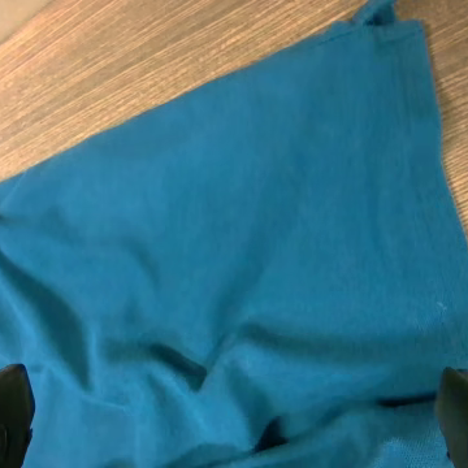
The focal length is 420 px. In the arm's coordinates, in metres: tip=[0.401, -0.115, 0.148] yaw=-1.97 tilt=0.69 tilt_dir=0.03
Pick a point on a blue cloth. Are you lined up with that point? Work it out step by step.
Blue cloth: pixel (215, 272)
Where the gripper would land, going straight down: (335, 344)
Gap right in the picture ≈ -0.077 m
Gap up in the picture ≈ 0.044 m
Picture right, in the arm's axes = (cos(yaw), sin(yaw)) = (cos(-1.97), sin(-1.97)) = (-0.389, -0.921)
Picture up, in the arm's axes = (-sin(yaw), cos(yaw)) = (0.921, -0.389)
Move = gap right · picture right + gap up · picture up = -0.077 · (-0.389, -0.921) + 0.044 · (0.921, -0.389) = (0.070, 0.054) m
Goal = tip + move = (0.401, -0.115) + (0.070, 0.054) = (0.471, -0.061) m
Distance to move = √(0.070² + 0.054²) = 0.088 m
Lined up (within 0.02 m)? 0.088 ≥ 0.02, so no
